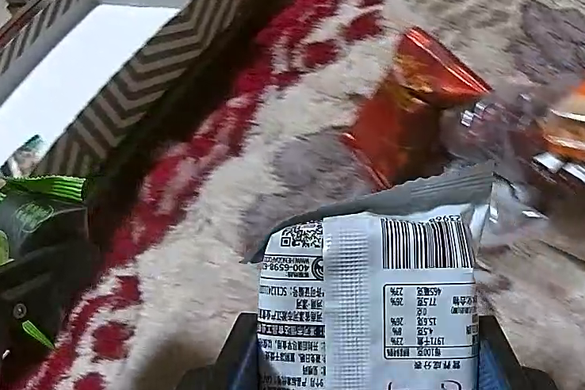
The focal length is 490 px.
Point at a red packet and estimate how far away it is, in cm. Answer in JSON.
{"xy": [395, 131], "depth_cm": 20.6}
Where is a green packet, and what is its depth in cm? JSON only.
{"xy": [34, 214], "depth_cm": 13.2}
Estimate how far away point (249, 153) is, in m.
0.257
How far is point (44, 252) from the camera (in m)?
0.129
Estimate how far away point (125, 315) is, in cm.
22.2
